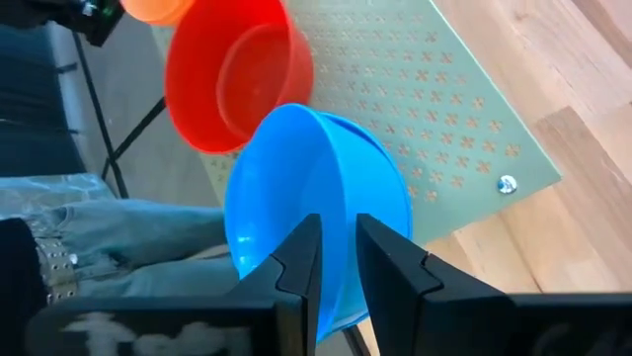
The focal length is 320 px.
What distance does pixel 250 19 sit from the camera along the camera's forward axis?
23.7 centimetres

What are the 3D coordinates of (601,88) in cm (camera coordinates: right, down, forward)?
(22.7, -6.9, 25.2)

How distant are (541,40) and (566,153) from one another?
0.326ft

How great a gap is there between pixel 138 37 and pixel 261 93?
2.23m

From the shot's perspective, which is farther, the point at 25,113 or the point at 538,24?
the point at 25,113

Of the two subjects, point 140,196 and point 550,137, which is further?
point 140,196

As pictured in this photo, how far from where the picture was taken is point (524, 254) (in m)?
0.28

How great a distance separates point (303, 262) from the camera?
0.234ft

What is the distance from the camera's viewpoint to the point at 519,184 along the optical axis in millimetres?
166

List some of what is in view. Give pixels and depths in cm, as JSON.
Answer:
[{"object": "glossy blue bowl", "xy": [316, 198], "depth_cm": 19.2}, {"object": "perforated green plate", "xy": [435, 89], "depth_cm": 18.8}]

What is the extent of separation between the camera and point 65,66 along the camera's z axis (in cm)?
247.2

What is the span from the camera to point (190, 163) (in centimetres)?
173.4

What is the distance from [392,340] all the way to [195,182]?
1.76m

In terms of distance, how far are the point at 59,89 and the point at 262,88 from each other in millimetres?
2955

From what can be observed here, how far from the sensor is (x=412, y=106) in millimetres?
195

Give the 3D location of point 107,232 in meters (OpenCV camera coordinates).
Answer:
(-0.414, 0.114, 0.636)

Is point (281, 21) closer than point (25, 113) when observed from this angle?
Yes

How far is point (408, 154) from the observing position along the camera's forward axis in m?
0.20
